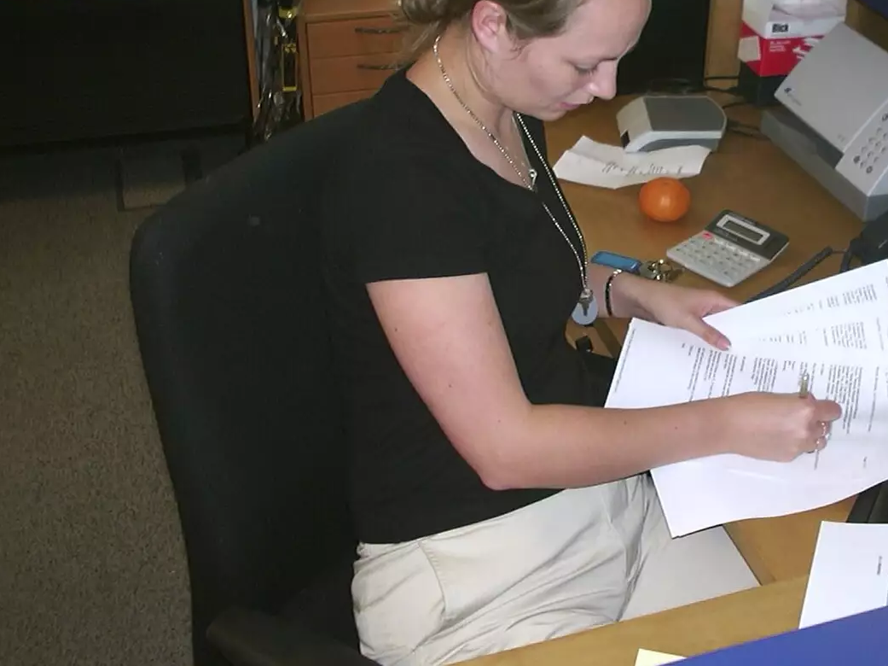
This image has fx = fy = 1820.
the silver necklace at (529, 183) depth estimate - 5.9 feet
